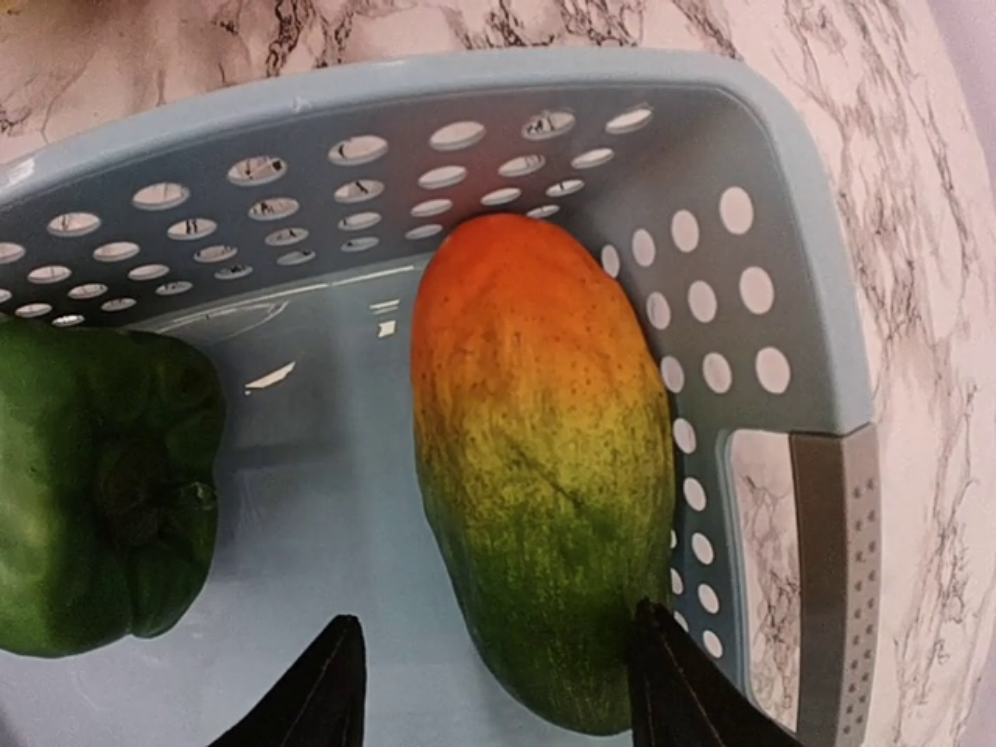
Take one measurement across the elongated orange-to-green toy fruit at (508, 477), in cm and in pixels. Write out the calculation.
Physical size ≈ 5.1 cm
Endpoints: (418, 483), (675, 467)
Apparent size = √((675 − 418)² + (483 − 467)²) = 257 px
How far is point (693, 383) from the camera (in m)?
0.112
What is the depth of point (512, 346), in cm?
9.2
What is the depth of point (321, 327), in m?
0.134
